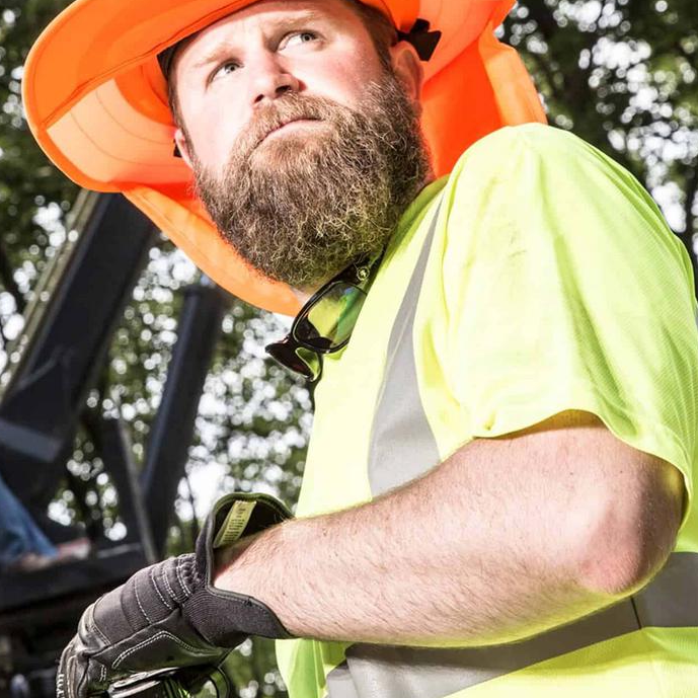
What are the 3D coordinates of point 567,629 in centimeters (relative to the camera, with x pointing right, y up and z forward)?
(23, -30, 155)

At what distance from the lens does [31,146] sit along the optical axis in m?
14.6

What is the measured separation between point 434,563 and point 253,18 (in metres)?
1.15

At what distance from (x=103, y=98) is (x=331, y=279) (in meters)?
0.98

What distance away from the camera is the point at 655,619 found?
153cm

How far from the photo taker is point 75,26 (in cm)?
252

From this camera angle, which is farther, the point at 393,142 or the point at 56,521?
the point at 56,521

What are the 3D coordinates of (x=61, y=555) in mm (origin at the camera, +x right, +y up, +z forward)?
(-1147, -823, 5766)

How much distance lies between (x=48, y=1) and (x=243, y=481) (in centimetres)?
820

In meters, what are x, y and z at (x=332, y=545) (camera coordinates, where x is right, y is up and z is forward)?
(-0.02, -0.22, 1.60)

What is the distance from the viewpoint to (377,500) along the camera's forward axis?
1.59 metres

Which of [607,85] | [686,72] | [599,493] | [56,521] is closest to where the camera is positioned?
[599,493]

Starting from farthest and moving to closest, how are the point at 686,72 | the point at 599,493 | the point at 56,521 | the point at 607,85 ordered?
1. the point at 686,72
2. the point at 607,85
3. the point at 56,521
4. the point at 599,493

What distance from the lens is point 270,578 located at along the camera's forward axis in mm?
1655

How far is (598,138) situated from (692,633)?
34.0 feet

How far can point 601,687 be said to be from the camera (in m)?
1.51

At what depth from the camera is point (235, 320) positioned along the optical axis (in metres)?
17.8

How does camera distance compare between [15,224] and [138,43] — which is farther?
[15,224]

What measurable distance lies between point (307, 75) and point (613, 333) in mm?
938

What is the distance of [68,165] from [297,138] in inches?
41.6

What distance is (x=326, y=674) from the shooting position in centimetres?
181

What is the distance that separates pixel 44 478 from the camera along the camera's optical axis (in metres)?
6.36

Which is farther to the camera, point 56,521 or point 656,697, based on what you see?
point 56,521
